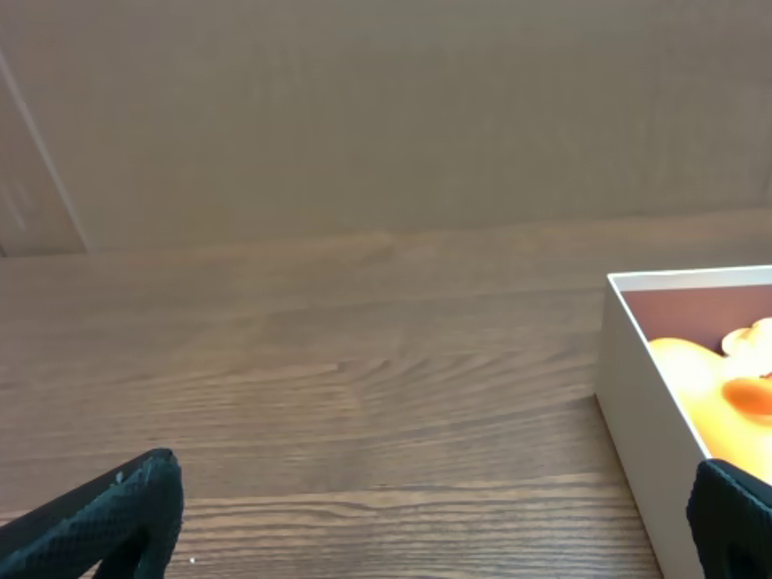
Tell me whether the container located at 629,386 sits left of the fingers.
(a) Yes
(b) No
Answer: (b) No
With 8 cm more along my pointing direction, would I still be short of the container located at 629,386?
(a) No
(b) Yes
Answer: (b) Yes
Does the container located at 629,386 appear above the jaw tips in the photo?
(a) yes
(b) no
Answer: (a) yes
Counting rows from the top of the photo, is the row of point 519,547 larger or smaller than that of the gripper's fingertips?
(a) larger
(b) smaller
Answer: (a) larger
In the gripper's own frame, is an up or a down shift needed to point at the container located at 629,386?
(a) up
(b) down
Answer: (b) down
